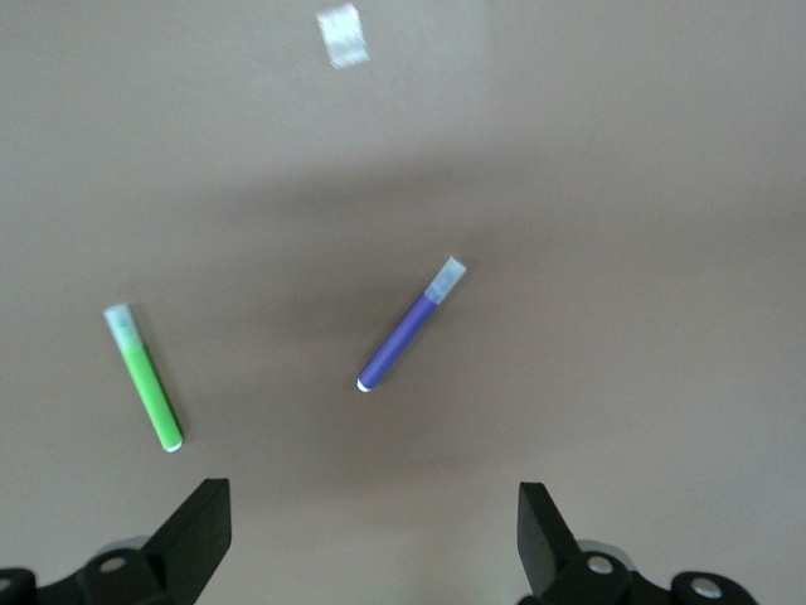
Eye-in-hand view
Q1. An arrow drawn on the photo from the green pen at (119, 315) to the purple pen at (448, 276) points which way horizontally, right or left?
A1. right

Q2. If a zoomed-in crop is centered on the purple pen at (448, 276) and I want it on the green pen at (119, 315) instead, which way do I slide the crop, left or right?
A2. left

